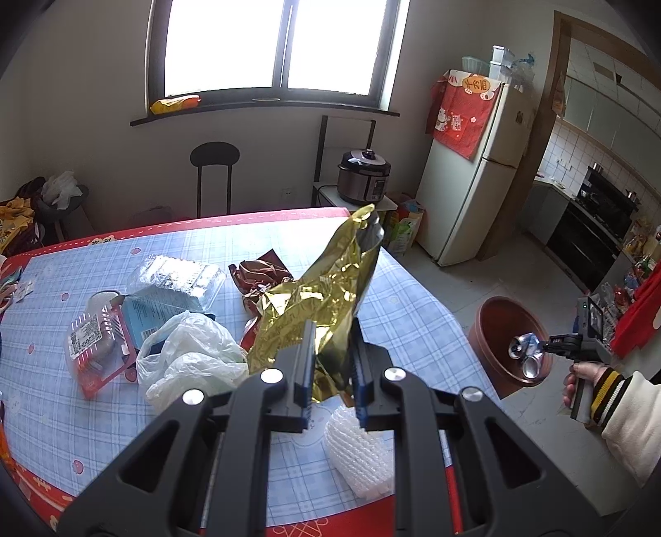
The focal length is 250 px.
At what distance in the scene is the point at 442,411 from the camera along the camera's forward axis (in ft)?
0.217

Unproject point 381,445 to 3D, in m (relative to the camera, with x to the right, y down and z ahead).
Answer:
(0.056, 0.200, 0.226)

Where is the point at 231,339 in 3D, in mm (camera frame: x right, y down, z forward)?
(-128, 96, 304)

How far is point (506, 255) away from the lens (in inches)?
83.33

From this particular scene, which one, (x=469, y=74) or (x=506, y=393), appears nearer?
(x=506, y=393)

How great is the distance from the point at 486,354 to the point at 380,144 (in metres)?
1.531

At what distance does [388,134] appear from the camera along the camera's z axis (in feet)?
5.088

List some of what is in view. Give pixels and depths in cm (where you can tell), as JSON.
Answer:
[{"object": "clear clamshell", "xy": [177, 276]}, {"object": "white plastic bag", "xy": [189, 355], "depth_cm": 24.8}, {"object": "blue checked table", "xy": [413, 322], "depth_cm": 42.3}, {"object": "crumpled gold foil bag", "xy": [326, 297], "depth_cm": 13.5}, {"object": "brown wrapper", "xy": [260, 276], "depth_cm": 40.9}, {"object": "bin", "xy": [491, 330], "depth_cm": 60.0}]

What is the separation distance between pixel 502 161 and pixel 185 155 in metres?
1.889

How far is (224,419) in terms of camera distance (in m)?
0.065

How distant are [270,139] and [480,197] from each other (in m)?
1.339

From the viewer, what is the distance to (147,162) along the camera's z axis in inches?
38.84

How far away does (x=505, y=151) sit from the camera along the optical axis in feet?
3.980

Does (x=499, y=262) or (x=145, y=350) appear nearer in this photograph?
(x=145, y=350)

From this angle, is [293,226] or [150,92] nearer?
[293,226]

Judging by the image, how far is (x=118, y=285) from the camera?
1.299ft

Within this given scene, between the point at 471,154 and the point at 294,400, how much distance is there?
1.662m

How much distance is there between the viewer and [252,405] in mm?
63
